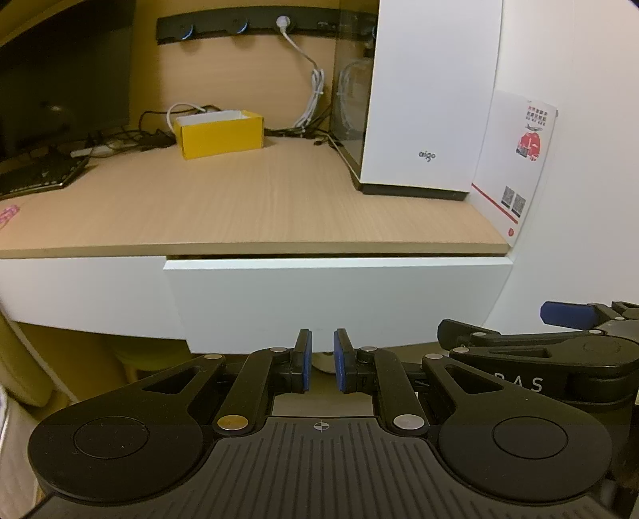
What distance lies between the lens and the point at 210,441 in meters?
0.054

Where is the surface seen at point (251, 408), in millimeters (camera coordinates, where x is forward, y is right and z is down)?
(66, -18, 34)

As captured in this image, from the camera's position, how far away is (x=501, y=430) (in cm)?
5.1

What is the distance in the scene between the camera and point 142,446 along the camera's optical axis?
0.150 feet

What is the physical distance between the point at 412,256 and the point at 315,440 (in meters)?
0.374

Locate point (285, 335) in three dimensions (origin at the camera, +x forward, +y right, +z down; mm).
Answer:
(423, -55, 96)

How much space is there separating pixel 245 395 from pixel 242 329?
0.352m

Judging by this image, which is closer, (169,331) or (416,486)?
(416,486)

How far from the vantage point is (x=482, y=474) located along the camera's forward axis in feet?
0.132

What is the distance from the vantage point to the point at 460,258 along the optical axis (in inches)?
16.22

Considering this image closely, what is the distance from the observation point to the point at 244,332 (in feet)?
1.342

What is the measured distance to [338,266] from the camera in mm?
373

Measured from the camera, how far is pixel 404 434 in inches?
2.26

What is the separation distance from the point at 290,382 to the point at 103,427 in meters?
0.064

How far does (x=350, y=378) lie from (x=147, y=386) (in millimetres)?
67

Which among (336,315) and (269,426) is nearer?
(269,426)
